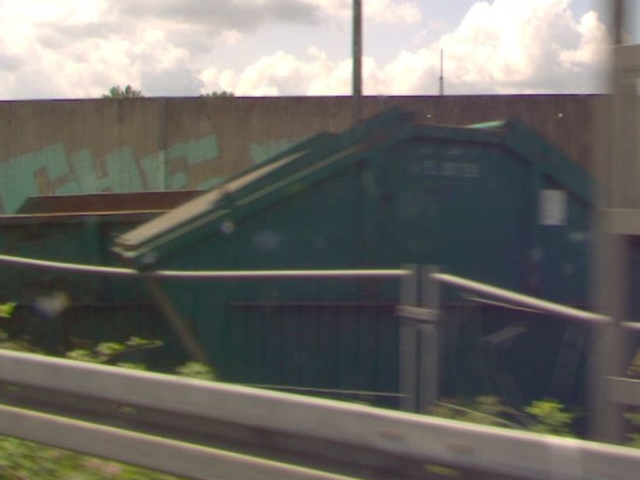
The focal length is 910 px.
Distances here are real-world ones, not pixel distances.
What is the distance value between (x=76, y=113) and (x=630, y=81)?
2582cm

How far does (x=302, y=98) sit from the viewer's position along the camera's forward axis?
80.1 ft

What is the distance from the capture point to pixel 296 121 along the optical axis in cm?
2451

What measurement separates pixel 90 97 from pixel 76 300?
20.2 m

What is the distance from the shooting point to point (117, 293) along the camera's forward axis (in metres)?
7.07

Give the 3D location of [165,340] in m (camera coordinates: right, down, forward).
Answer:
(-1.07, 0.68, 6.94)

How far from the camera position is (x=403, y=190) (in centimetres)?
519

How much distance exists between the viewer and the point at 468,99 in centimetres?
2304

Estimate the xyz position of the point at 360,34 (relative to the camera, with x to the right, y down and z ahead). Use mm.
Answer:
(720, -3521, 16231)

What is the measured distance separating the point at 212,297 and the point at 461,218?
1459mm

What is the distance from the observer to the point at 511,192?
537cm

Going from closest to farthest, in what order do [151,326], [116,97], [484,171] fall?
[484,171] → [151,326] → [116,97]

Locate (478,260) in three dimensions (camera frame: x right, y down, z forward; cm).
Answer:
(93, 12, 530)

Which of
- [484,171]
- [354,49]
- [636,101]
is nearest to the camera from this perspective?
[636,101]

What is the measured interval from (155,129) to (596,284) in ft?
70.1

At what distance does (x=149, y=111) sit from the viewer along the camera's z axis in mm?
25817

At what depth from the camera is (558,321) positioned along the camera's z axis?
5.42m

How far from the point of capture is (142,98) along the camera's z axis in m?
25.9

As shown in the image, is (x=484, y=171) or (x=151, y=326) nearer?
(x=484, y=171)

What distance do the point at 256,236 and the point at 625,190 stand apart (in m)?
3.03

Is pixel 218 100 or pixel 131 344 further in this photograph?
pixel 218 100

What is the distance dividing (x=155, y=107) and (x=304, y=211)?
841 inches
